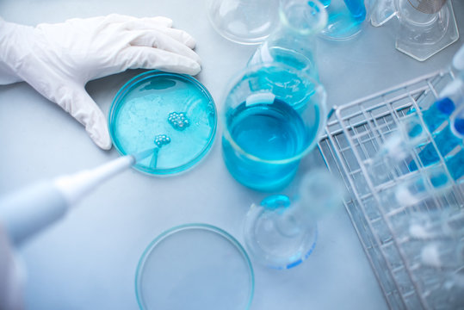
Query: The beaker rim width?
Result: Something like 2.8 inches.
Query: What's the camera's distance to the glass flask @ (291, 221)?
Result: 12.2 inches from the camera.
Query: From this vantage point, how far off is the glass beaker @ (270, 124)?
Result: Looks like 13.3 inches.
